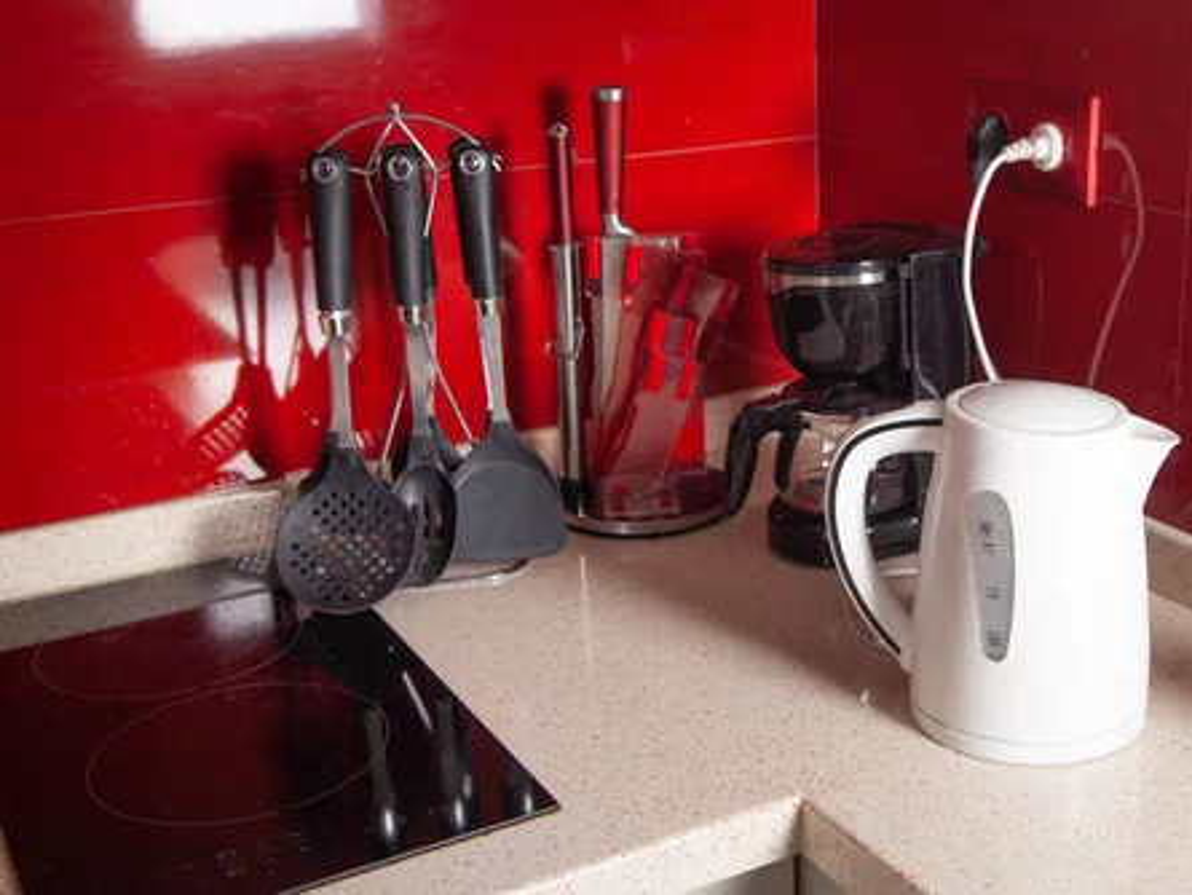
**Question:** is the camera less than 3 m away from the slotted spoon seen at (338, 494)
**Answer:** Yes

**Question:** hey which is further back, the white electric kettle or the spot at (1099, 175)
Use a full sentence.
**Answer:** Ranking the white electric kettle and the spot at (1099, 175) by depth, the farther comes out as the spot at (1099, 175).

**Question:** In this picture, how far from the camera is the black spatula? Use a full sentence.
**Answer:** From the lens, the black spatula is about 2.0 m away.

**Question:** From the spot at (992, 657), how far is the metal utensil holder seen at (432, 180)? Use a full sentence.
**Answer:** The distance from the spot at (992, 657) to the metal utensil holder seen at (432, 180) is 0.6 m.

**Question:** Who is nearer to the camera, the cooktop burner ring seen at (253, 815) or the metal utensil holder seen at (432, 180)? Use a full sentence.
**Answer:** In the depth comparison of the cooktop burner ring seen at (253, 815) and the metal utensil holder seen at (432, 180), the closer one is the cooktop burner ring.

